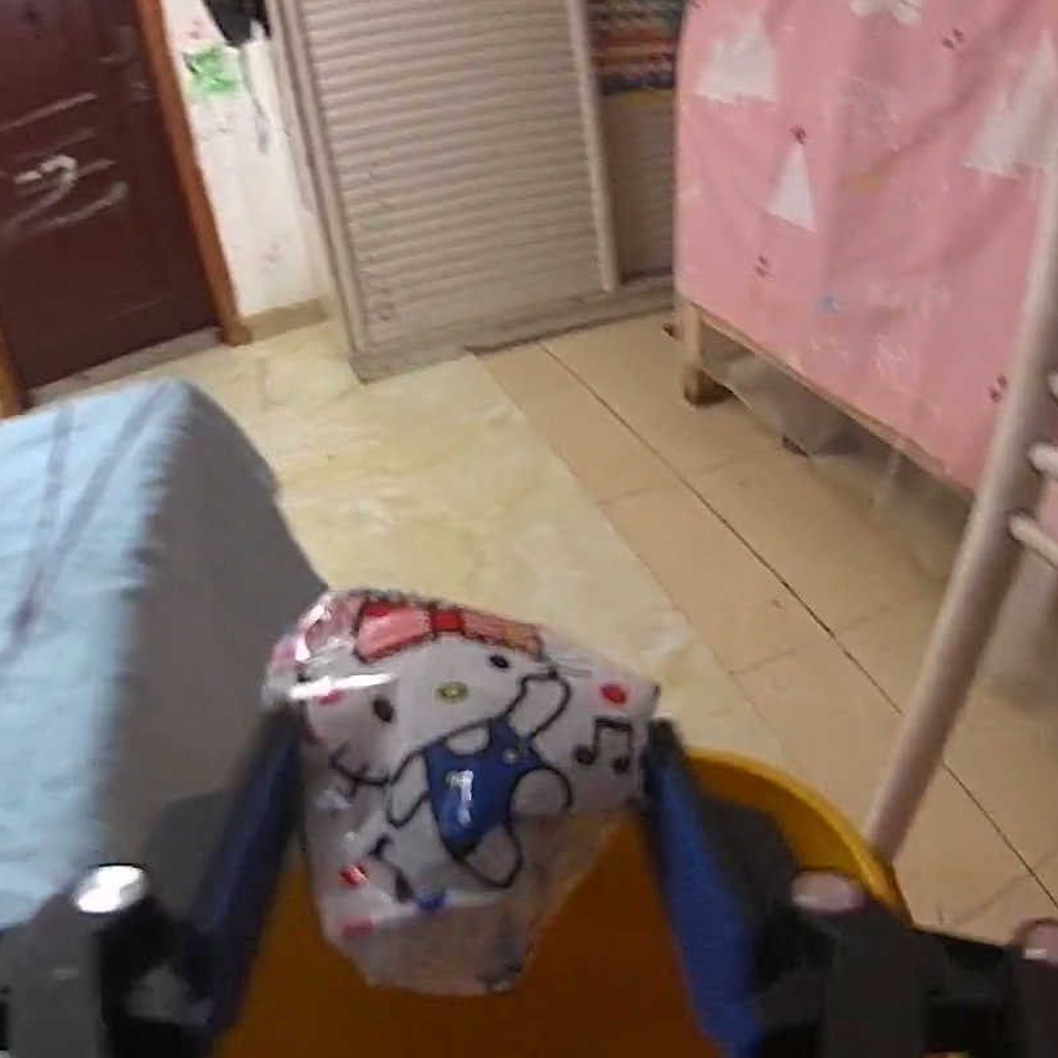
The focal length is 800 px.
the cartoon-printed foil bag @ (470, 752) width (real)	4 centimeters
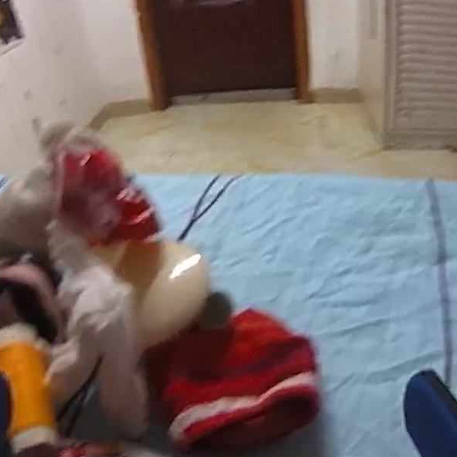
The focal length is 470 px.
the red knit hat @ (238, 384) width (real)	7 centimeters
